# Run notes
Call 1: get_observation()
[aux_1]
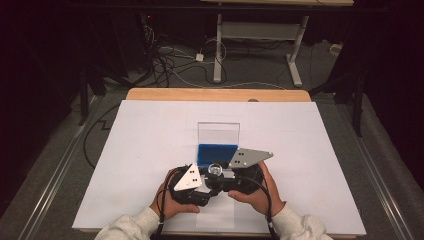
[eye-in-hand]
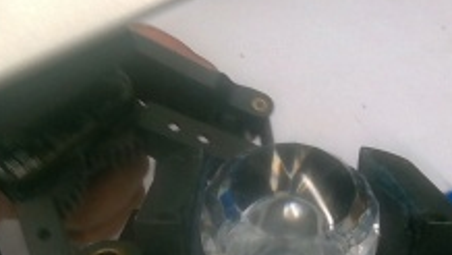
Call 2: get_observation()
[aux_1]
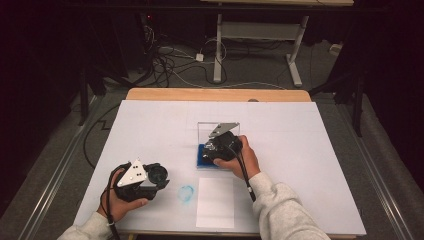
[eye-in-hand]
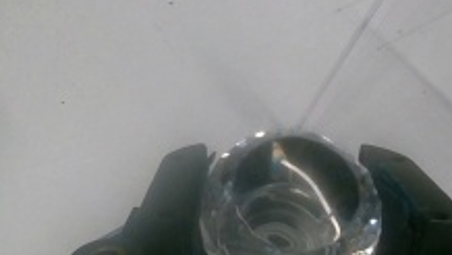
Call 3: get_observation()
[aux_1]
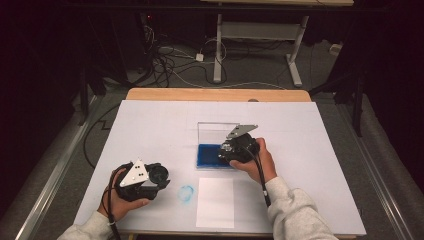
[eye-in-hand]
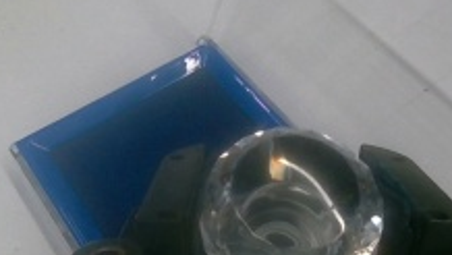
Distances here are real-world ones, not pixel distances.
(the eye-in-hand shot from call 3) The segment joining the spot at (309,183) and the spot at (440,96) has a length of 13.6 cm.
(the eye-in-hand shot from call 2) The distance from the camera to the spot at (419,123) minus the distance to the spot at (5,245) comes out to 3.3 cm.
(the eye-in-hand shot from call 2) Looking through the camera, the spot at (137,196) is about 16.7 cm away.
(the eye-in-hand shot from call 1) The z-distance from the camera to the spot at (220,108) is 15.5 cm.
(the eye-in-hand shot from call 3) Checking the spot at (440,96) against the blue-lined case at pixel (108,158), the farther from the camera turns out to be the spot at (440,96).
